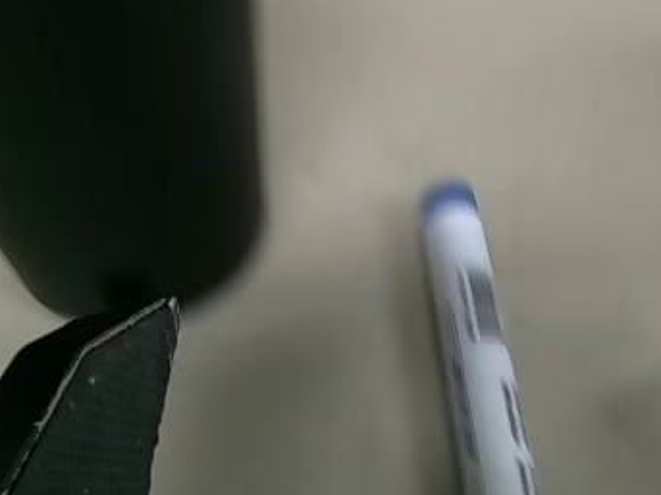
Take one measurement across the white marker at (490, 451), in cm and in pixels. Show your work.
True size ≈ 1.3 cm
Edges: (459, 458), (528, 444)
Size in pixels = √((528 − 459)² + (458 − 444)²) = 70 px
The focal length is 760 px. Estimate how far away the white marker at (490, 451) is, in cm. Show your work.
Distance from the camera = focal length × true size ÷ size in pixels = 760 × 1.3 ÷ 70 = 14.1 cm
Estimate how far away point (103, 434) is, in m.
0.076
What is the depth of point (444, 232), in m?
0.175
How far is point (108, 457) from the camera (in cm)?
7.8
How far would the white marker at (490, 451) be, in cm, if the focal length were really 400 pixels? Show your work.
Distance from the camera = focal length × true size ÷ size in pixels = 400 × 1.3 ÷ 70 = 7.4 cm
